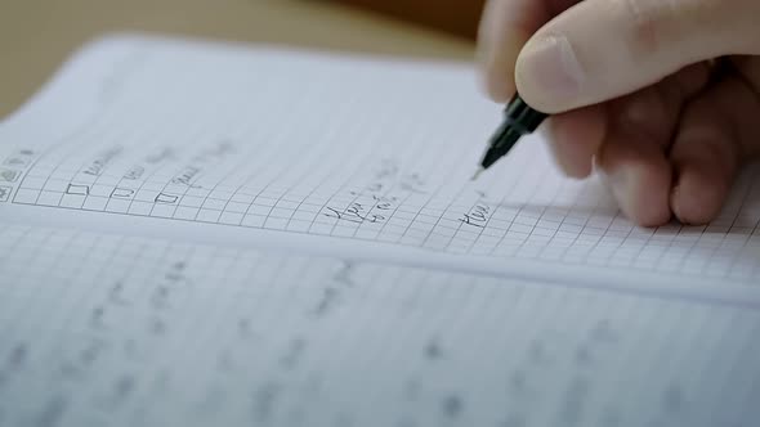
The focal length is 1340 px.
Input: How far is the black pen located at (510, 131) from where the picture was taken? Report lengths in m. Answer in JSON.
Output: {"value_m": 0.309}
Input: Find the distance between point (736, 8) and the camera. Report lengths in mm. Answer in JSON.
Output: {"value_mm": 273}
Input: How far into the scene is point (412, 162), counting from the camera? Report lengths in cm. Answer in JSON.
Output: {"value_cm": 32.6}
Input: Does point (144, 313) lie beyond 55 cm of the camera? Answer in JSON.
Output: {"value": false}
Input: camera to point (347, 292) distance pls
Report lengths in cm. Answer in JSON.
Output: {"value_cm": 26.0}
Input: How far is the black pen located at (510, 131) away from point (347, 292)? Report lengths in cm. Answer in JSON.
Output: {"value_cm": 7.0}
